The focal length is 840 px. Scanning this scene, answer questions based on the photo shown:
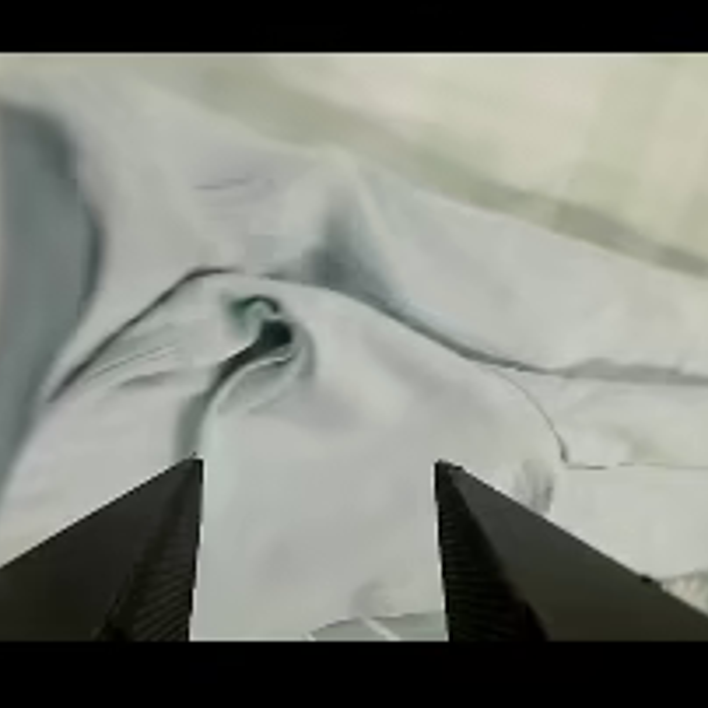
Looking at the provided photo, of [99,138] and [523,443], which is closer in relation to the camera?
[99,138]

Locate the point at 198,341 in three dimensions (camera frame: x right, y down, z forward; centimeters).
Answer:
(-5.0, -0.4, 26.9)

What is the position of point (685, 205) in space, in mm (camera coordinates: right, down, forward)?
(148, -67, 381)

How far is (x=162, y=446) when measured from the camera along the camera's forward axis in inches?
10.97

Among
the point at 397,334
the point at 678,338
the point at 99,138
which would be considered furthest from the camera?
the point at 678,338

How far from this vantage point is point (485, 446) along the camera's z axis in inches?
14.58

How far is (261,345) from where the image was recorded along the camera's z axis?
284 millimetres

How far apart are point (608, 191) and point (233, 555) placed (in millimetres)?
209

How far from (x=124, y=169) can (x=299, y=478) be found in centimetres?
14.0

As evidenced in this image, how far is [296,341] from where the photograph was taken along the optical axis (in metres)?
0.288

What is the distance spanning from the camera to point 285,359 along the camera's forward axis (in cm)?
28.9

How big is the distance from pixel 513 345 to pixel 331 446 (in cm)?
9.2

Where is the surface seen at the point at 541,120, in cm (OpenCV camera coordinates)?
(6.8, -8.5, 31.0)

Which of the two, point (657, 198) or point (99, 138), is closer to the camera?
point (99, 138)

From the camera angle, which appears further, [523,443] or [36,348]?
[523,443]

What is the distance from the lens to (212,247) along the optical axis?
256 millimetres

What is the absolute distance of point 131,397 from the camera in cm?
26.4

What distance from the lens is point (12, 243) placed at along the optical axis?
8.69 inches

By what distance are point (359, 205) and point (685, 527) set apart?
0.335 m

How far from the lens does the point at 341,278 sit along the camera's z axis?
0.290 metres

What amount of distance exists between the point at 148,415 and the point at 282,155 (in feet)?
0.304

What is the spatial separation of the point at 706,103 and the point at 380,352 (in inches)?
7.05

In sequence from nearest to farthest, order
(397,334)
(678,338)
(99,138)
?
(99,138) → (397,334) → (678,338)
